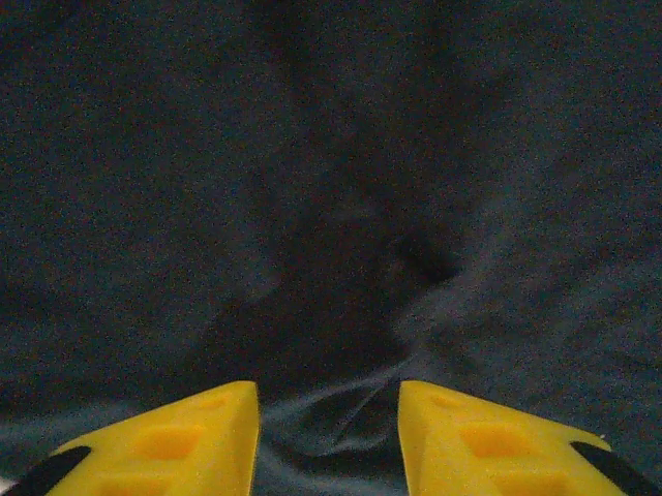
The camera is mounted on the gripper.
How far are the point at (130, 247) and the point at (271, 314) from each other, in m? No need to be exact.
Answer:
roughly 0.06 m
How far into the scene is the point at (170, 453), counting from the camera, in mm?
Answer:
roughly 72 mm
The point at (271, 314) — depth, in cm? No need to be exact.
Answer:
roughly 17 cm
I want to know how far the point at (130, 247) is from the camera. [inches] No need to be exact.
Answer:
roughly 6 in
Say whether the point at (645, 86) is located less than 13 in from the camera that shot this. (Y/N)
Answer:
Y
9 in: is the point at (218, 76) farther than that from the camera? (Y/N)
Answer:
N
